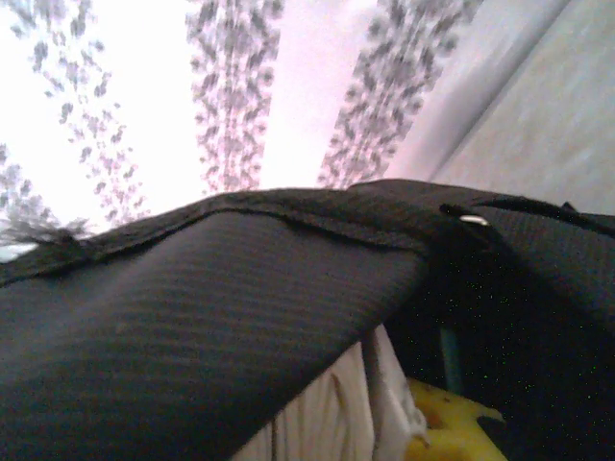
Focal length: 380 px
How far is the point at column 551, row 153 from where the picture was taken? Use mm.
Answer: That's 225 mm.
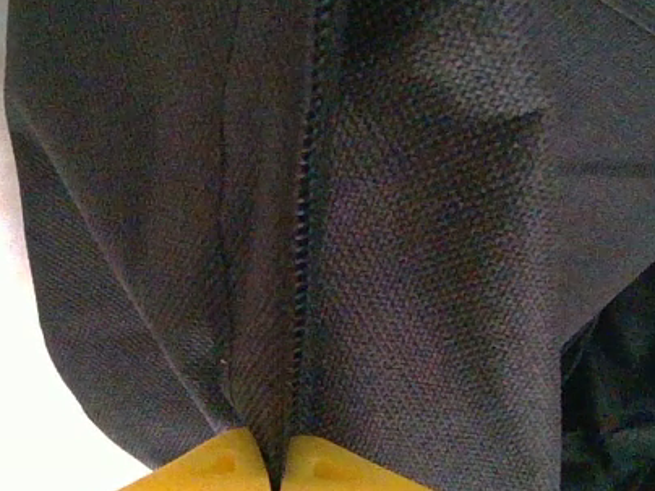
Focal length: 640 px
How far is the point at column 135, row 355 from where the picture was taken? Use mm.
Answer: That's 154 mm.
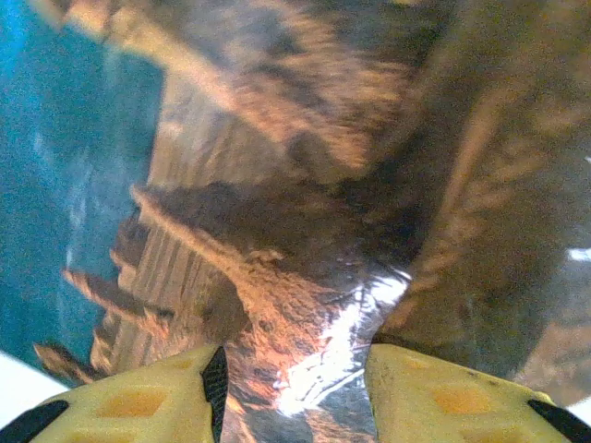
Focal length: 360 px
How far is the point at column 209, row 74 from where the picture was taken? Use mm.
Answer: That's 78 mm.
